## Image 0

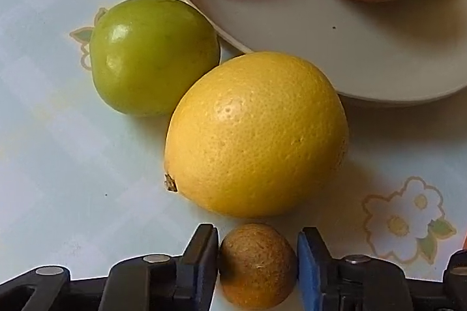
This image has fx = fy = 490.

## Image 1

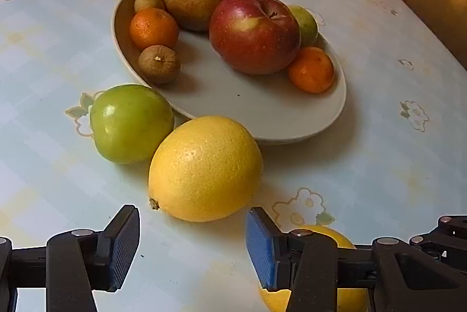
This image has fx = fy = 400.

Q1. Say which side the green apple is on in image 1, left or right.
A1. Left

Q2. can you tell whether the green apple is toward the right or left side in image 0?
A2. Left

